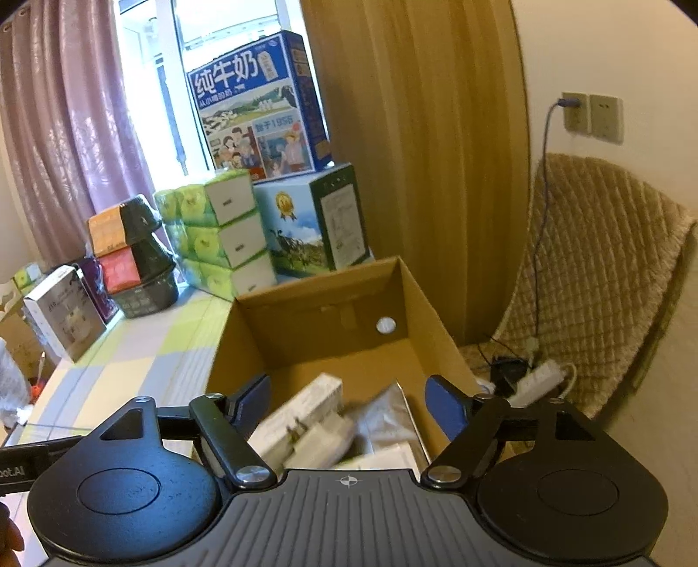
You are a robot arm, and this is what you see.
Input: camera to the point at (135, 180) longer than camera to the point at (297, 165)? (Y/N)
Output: Y
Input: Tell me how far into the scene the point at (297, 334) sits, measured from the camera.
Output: 0.428 metres, roughly.
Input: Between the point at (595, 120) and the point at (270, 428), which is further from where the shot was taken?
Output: That would be the point at (595, 120).
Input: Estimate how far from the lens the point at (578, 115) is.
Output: The point at (578, 115) sits about 0.466 metres away.
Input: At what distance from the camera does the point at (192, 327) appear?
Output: It's roughly 0.595 metres from the lens.
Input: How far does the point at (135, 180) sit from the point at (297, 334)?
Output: Straight line: 1.461 metres.
